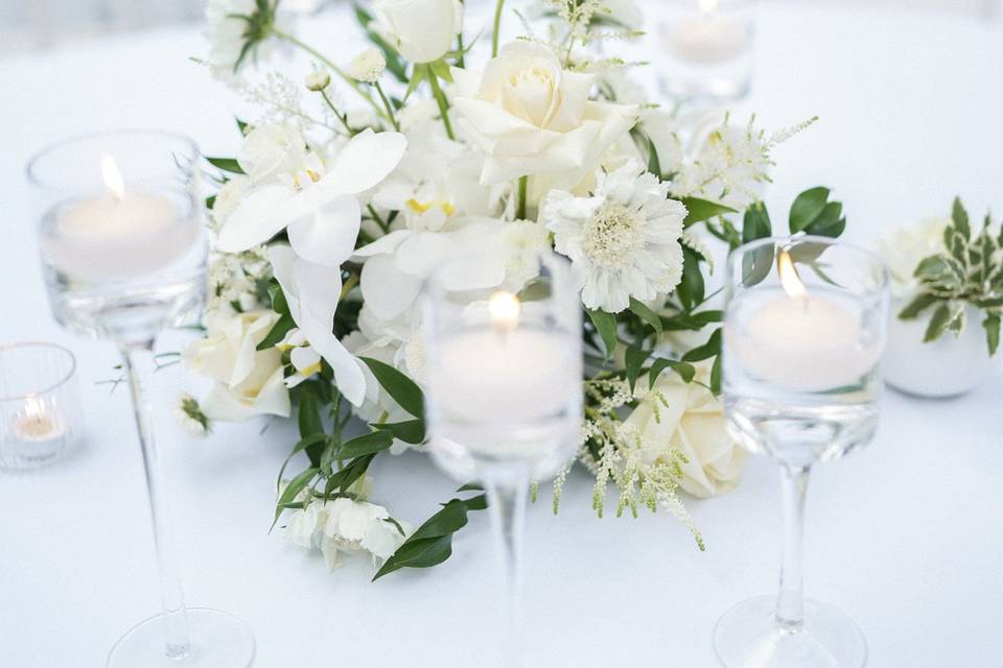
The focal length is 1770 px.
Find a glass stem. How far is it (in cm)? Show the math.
Location: (158, 508)
Endpoints: (133, 349), (180, 655)
Size in pixels = sqrt((180 - 133)**2 + (655 - 349)**2) = 310 px
True size ~ 14.8 cm
Distance from the camera = focal length * true size / size in pixels = 1770 * 14.8 / 310 = 84.5 cm
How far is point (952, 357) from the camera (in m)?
0.986
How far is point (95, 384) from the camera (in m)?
1.067
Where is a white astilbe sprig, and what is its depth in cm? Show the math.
Location: (627, 456)
Endpoints: (587, 381), (700, 548)
Size in pixels = sqrt((700 - 587)**2 + (548 - 381)**2) = 202 px
True size ~ 10.3 cm
Distance from the camera = focal length * true size / size in pixels = 1770 * 10.3 / 202 = 90.3 cm
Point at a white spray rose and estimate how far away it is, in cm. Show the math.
Location: (536, 117)
Endpoints: (457, 86), (609, 144)
Size in pixels = sqrt((609 - 457)**2 + (144 - 86)**2) = 163 px
True size ~ 8.0 cm
Distance from the camera = focal length * true size / size in pixels = 1770 * 8.0 / 163 = 86.9 cm
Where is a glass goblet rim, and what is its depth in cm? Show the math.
Location: (93, 136)
Endpoints: (24, 167), (191, 138)
Size in pixels = sqrt((191 - 24)**2 + (167 - 138)**2) = 169 px
True size ~ 7.7 cm
Distance from the camera = focal length * true size / size in pixels = 1770 * 7.7 / 169 = 80.6 cm
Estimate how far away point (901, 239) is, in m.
1.035
